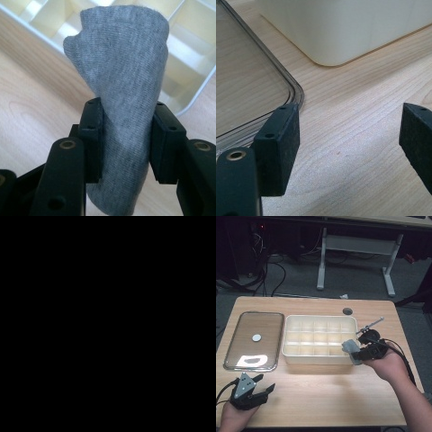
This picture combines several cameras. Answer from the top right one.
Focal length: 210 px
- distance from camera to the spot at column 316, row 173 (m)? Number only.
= 0.137
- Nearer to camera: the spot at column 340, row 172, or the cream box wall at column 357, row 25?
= spot at column 340, row 172
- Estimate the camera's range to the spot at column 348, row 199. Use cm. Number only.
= 12.5
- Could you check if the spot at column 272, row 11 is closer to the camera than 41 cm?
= yes
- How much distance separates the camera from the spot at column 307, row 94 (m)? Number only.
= 0.186
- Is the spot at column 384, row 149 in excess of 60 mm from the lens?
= yes
